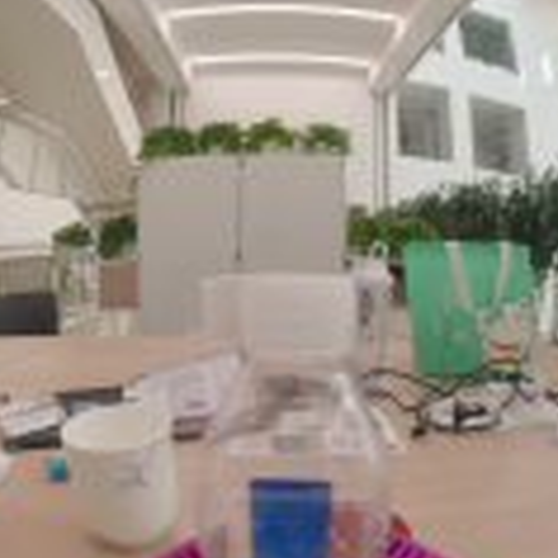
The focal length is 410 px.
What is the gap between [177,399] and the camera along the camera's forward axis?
553 millimetres

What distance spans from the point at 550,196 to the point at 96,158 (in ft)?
21.570

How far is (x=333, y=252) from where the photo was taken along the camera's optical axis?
3046 mm

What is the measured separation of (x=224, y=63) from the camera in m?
7.388

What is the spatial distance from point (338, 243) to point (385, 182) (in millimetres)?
4610

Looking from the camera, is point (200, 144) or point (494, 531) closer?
point (494, 531)

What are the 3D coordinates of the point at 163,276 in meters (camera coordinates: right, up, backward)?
(-0.873, 0.042, -3.058)

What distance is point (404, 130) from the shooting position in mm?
6913

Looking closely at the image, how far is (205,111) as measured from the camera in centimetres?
746.6

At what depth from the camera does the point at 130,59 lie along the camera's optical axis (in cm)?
683.8

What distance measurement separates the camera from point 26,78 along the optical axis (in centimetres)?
420.5

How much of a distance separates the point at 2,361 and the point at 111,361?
0.308 meters

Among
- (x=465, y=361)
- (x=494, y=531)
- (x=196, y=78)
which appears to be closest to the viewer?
(x=494, y=531)

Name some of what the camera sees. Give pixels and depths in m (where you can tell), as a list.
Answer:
- white cup [130,465]: 0.238 m
- green bag [470,305]: 0.694 m
- clear plastic water bottle [300,555]

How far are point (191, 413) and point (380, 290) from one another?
0.368 m

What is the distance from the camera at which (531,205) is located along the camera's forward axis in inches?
123.15

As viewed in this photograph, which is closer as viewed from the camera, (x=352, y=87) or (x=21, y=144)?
(x=21, y=144)

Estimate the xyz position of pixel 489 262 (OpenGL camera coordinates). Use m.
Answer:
(0.379, 0.046, -0.686)
